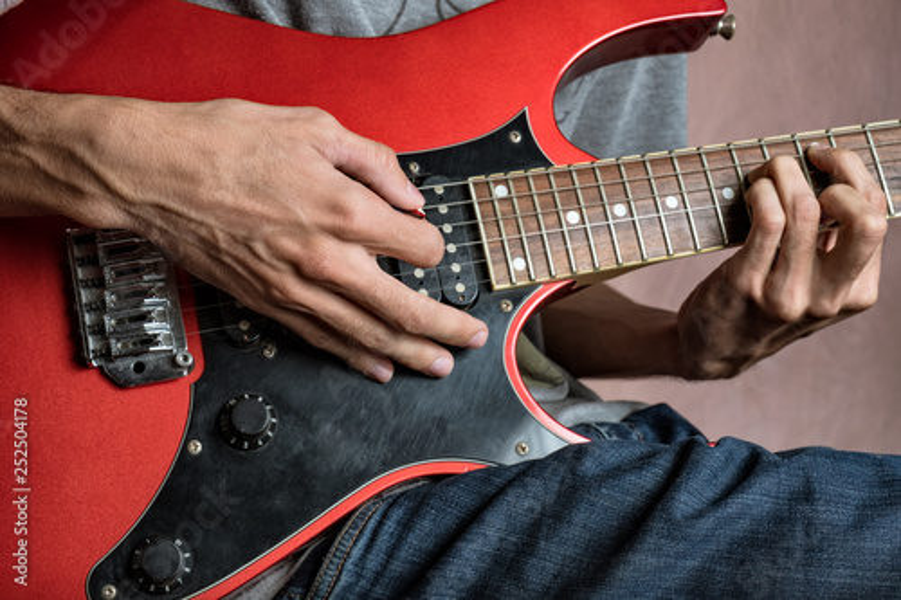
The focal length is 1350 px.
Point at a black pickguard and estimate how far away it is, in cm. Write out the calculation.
Position in the image: (330, 413)
Edges: (92, 597), (546, 161)
Size in the image = sqrt((546 - 92)^2 + (597 - 161)^2) = 629 px
Actual size ≈ 31.0 cm
Distance from the camera = focal length * actual size / size in the image = 1350 * 31.0 / 629 = 66.5 cm
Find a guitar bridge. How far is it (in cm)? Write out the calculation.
Position in the image: (127, 307)
Edges: (91, 229), (157, 381)
Size in the image = sqrt((157 - 91)^2 + (381 - 229)^2) = 166 px
Actual size ≈ 8.1 cm
Distance from the camera = focal length * actual size / size in the image = 1350 * 8.1 / 166 = 65.9 cm
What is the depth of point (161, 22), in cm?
70.1
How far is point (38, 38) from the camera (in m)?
0.692
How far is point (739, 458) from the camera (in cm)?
60.8
